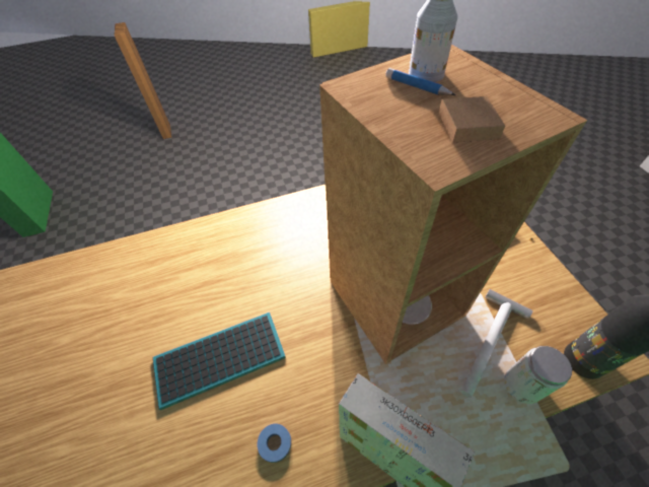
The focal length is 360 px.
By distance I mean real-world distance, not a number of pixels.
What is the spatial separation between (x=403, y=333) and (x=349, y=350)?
0.458 feet

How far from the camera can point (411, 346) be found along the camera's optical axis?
862mm

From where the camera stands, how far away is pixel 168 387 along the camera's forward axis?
2.703 ft

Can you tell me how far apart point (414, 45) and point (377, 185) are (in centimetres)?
20.8

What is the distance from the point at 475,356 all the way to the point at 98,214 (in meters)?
2.224

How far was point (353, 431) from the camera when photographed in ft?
2.038

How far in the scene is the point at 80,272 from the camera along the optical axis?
1051 millimetres

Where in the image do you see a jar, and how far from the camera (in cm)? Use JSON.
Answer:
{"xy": [537, 374], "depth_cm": 68.9}

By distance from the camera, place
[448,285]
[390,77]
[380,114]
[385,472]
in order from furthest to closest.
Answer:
[448,285], [385,472], [390,77], [380,114]

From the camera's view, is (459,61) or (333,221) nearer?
(459,61)

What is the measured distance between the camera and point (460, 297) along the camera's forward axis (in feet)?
2.890

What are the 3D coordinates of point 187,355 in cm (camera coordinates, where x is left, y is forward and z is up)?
(33.4, 86.8, -27.2)

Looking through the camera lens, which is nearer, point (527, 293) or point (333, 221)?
point (333, 221)

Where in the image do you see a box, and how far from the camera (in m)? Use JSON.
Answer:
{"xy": [401, 438], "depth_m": 0.504}

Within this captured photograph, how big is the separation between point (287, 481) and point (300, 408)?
138 millimetres

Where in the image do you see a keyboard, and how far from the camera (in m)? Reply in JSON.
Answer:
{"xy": [216, 359], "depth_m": 0.859}

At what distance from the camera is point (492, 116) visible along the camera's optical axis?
444mm

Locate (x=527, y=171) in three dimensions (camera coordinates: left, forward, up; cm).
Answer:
(-31.9, 56.1, 11.2)

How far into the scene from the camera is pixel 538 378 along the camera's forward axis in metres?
0.692

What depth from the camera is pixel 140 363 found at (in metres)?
0.877
